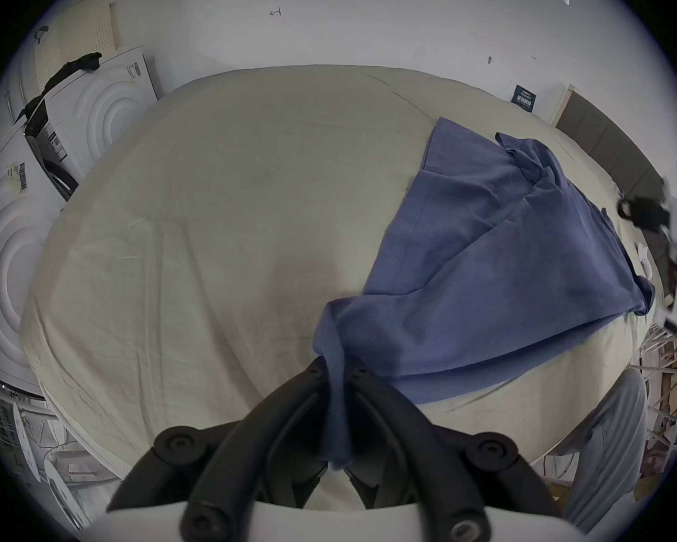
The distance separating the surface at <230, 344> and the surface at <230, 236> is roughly 9 cm.
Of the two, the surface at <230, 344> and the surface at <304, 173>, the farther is the surface at <304, 173>.
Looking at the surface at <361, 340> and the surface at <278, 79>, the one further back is the surface at <278, 79>.
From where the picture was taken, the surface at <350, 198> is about 19 cm away.
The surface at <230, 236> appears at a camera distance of 17 cm.
